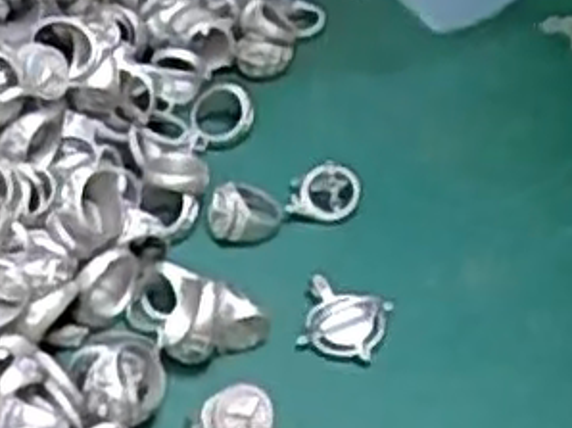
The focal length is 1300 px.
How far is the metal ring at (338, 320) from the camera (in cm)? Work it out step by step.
Opposite edges: (307, 311), (384, 339)
True span ~ 2.8 cm
Apparent span = sqrt((384 - 307)**2 + (339 - 311)**2) = 82 px
Depth = focal length * true span / apparent span = 1300 * 2.8 / 82 = 44.4 cm
